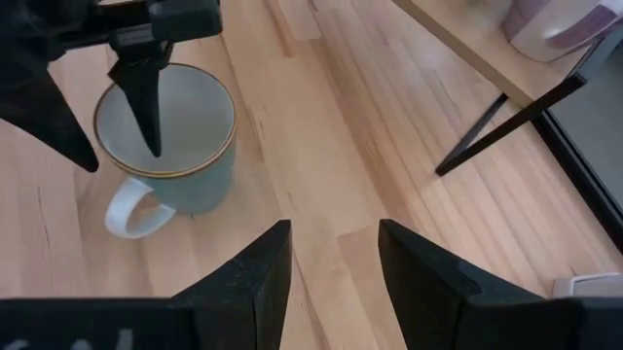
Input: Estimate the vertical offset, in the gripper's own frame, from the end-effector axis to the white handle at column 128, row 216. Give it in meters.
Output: 0.043 down
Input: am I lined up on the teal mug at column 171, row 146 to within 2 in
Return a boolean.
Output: False
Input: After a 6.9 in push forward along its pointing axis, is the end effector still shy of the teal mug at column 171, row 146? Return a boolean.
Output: False
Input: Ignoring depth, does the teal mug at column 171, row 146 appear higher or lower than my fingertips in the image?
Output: Higher
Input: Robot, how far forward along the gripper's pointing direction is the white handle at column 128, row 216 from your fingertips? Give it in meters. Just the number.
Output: 0.093
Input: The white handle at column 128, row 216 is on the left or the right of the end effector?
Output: left
